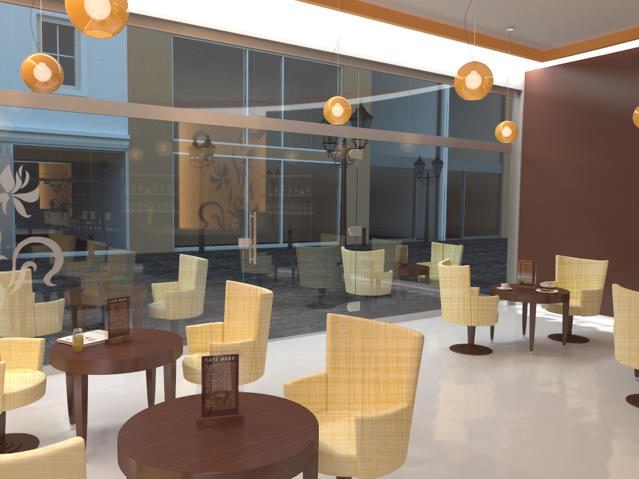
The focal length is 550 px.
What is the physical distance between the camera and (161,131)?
18.8ft

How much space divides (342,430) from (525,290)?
413 centimetres

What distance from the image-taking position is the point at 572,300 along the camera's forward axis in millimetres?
6998

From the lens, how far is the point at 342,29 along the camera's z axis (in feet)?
22.4

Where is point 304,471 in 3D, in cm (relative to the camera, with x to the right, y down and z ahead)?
(-7, 101, 241)

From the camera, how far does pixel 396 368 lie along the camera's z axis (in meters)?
3.08

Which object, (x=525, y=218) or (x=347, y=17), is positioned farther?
(x=525, y=218)

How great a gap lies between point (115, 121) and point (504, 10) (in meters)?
4.69

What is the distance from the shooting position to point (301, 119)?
6665mm

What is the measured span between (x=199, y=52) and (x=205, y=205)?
1.63 metres

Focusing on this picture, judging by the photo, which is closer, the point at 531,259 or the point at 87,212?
the point at 87,212

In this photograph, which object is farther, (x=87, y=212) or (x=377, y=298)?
(x=377, y=298)

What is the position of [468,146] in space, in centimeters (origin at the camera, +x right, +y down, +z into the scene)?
(225, -140, 835)

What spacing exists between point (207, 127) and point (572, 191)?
5.51 m

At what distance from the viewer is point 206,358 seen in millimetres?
2440

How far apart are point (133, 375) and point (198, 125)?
8.70ft

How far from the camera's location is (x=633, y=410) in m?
4.55

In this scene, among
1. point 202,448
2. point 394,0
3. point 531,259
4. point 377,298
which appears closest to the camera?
point 202,448

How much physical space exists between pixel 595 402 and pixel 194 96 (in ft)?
15.9

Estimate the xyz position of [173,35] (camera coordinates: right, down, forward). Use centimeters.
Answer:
(-151, -211, 573)

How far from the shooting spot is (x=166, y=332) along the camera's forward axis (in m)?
4.20

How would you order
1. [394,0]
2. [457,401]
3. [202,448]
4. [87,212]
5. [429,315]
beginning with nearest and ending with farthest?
[202,448], [457,401], [87,212], [394,0], [429,315]

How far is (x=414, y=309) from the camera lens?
795 cm
